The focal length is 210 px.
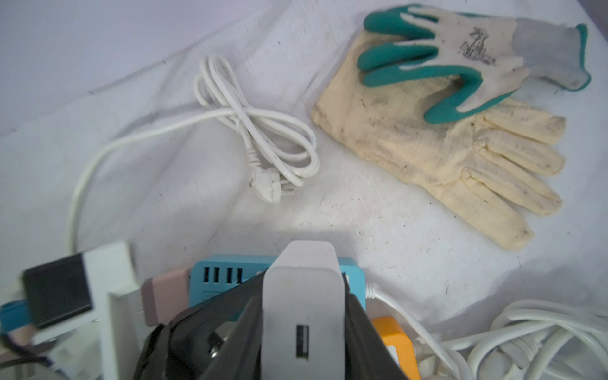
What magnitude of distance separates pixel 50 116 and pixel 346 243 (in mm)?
384

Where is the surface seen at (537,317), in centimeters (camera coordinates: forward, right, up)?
(18.5, 20.6, -10.7)

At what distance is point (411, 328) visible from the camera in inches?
8.13

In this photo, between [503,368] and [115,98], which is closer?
[503,368]

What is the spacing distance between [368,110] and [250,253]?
7.64 inches

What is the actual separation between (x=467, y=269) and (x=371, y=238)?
0.097 meters

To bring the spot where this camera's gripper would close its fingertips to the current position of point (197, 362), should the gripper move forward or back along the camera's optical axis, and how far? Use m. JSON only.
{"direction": "forward", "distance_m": 0.036}

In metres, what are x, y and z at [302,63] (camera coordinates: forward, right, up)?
(0.252, 0.003, 0.136)

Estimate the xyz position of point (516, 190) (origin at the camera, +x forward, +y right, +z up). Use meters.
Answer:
(0.201, 0.204, -0.004)

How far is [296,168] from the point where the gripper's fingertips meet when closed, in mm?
129

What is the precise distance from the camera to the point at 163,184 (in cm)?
24.5

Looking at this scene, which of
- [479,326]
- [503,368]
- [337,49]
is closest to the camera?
[503,368]

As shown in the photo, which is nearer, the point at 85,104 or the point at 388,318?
the point at 388,318

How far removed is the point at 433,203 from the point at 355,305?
0.183 metres

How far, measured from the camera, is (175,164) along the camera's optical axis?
0.247m

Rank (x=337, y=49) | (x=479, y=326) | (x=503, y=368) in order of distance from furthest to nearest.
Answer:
(x=337, y=49), (x=479, y=326), (x=503, y=368)

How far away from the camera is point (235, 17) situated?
0.263 meters

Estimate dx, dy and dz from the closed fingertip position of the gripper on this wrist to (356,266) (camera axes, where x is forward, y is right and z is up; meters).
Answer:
(0.095, 0.049, -0.016)

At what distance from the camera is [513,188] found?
0.202 meters

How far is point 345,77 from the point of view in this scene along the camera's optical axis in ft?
0.777

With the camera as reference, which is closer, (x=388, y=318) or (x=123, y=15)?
(x=388, y=318)

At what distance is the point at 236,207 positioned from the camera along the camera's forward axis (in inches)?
9.26

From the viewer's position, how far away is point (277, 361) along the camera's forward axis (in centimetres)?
7.8

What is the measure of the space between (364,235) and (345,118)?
0.117 meters

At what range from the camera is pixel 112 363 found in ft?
0.377

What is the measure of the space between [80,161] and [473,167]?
0.437 metres

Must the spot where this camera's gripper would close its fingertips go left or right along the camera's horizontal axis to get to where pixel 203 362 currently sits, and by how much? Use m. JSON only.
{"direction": "left", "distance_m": 0.062}
